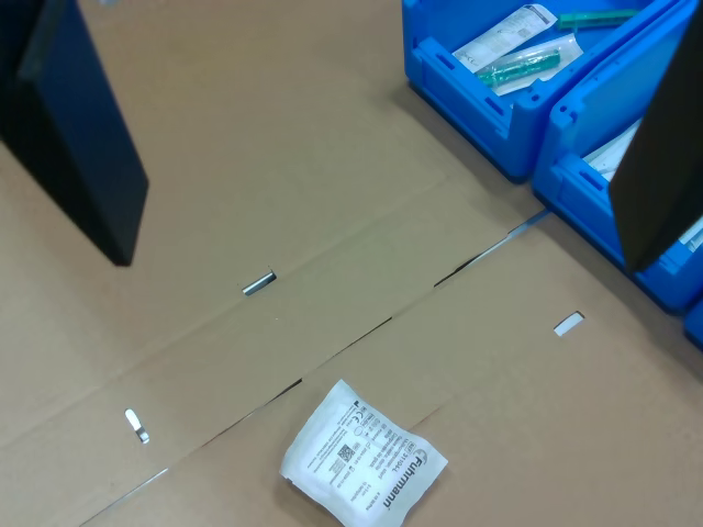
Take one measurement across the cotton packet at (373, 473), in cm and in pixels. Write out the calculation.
True size ≈ 8.1 cm
Endpoints: (306, 423), (414, 505)
Size in the image = √((414 − 306)² + (505 − 423)²) = 136 px
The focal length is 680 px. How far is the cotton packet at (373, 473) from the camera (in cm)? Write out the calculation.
Depth = focal length × true size / size in the image = 680 × 8.1 / 136 = 40.5 cm
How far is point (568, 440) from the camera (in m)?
0.457
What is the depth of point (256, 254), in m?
0.521
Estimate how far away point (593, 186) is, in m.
0.499
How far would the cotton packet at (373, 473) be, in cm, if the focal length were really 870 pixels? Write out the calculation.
Depth = focal length × true size / size in the image = 870 × 8.1 / 136 = 51.8 cm
